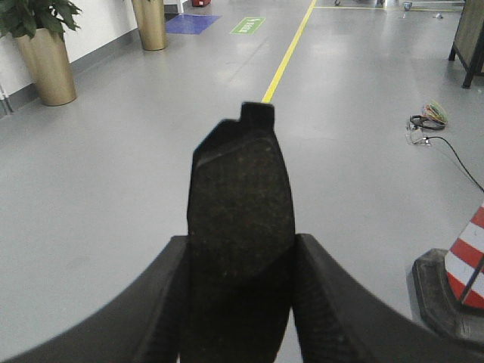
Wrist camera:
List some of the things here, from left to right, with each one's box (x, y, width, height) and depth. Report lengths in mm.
1. green plant: [0, 0, 81, 38], 2313 mm
2. gold planter: [16, 29, 60, 77], 2567 mm
3. gold planter: [132, 0, 34, 51], 3587 mm
4. red white traffic cone: [413, 203, 71, 148], 1255 mm

